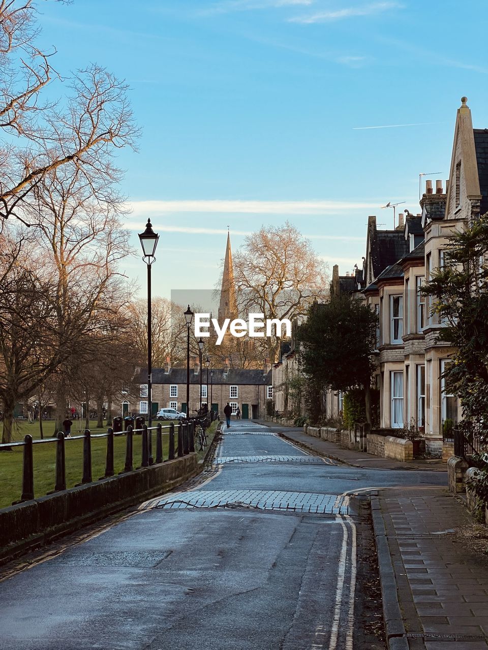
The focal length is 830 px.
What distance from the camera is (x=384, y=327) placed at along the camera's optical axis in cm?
3778

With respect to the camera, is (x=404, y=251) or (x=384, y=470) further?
(x=404, y=251)

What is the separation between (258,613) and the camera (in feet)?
22.2

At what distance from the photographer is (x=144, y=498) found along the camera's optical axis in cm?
1564

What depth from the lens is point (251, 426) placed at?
6869cm

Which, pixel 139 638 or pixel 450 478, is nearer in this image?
pixel 139 638

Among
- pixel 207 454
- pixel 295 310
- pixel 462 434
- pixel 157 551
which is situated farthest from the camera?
pixel 295 310

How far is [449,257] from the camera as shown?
1031 centimetres

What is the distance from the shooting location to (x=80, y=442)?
40.6ft

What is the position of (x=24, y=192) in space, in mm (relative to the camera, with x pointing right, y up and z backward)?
(-7091, 4297, -26953)

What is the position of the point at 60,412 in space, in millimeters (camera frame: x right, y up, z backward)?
(-10056, -4771, -45625)

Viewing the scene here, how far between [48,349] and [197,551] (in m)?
19.9

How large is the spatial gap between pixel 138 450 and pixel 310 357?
23.1m

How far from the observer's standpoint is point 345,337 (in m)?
38.7

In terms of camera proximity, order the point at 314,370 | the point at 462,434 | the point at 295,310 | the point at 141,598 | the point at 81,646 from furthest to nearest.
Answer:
the point at 295,310
the point at 314,370
the point at 462,434
the point at 141,598
the point at 81,646

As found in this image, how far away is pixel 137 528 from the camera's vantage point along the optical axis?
11391mm

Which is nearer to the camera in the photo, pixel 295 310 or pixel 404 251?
pixel 404 251

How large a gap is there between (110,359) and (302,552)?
29.1 metres

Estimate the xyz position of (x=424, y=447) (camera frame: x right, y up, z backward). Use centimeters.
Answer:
(630, -428, -2906)

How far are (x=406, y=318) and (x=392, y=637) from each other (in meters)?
29.6

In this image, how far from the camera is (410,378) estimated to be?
32719 millimetres

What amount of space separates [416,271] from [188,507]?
20.8 meters

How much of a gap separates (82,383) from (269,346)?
40.8 metres
